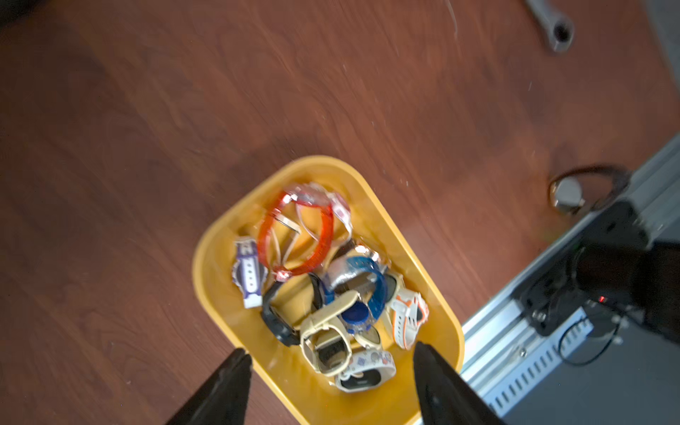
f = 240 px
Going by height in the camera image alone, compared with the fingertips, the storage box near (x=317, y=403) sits lower.
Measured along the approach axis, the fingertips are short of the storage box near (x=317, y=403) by 0.073 metres.
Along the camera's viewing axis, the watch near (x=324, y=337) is 0.242 metres out.
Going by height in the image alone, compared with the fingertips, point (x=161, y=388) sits lower.
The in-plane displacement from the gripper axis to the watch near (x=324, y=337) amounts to 0.011 metres to the left and 0.124 metres down.
